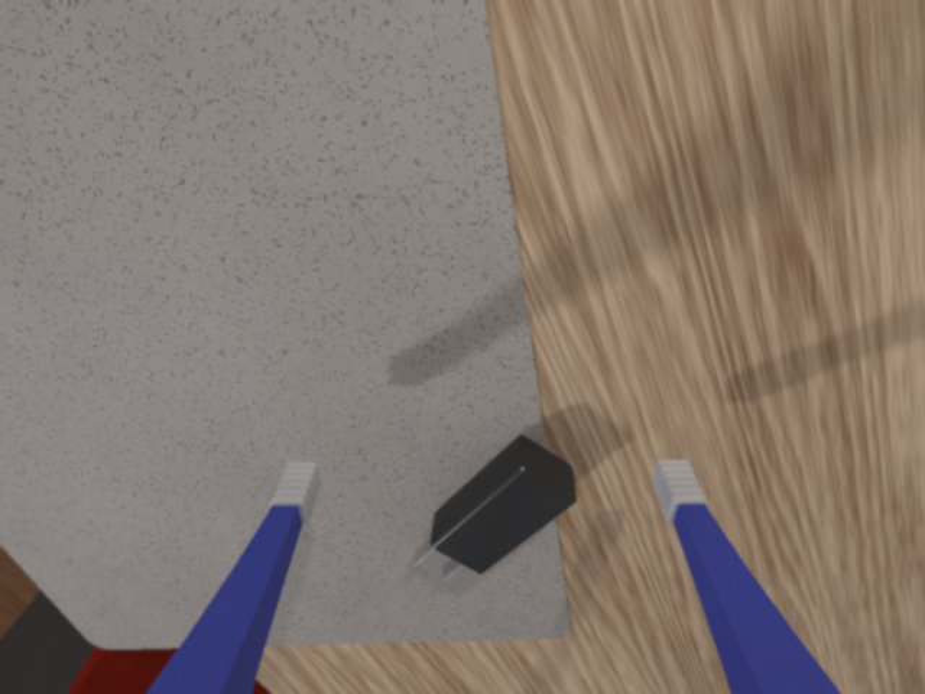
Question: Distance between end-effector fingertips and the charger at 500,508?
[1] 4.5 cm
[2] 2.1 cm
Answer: 2

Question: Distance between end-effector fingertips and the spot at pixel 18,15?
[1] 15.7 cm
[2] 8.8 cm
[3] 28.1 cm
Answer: 1

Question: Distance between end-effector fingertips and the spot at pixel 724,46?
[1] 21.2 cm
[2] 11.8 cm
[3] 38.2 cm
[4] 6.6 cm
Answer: 2

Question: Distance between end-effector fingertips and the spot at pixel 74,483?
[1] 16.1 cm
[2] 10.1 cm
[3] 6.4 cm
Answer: 1

